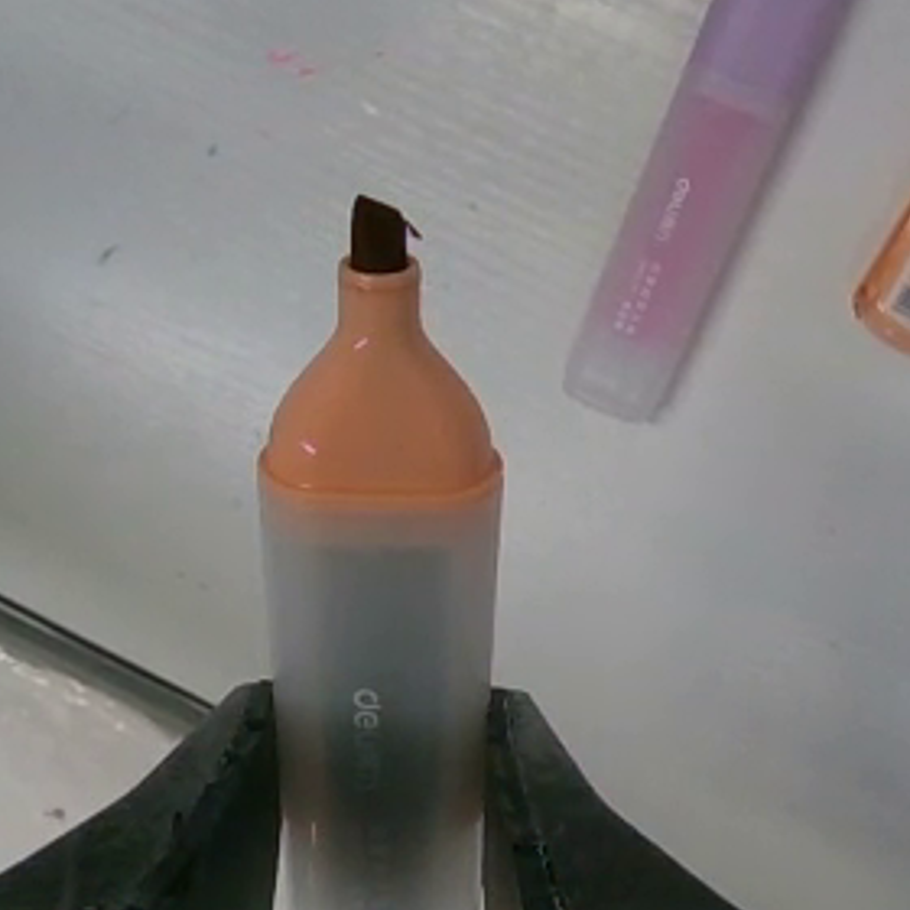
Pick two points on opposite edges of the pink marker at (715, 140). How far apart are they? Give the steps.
Actual size ~ 2.4 cm
Edge pixels: (666, 120), (771, 163)
Apparent size = sqrt((771 - 666)**2 + (163 - 120)**2) = 113 px
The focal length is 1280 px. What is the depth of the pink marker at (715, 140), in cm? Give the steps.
Distance = focal length * actual size / apparent size = 1280 * 2.4 / 113 = 27.2 cm
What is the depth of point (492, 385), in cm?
31.3
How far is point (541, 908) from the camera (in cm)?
8.4
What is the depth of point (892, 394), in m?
0.286
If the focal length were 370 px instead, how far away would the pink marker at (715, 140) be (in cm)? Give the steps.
Distance = focal length * actual size / apparent size = 370 * 2.4 / 113 = 7.9 cm
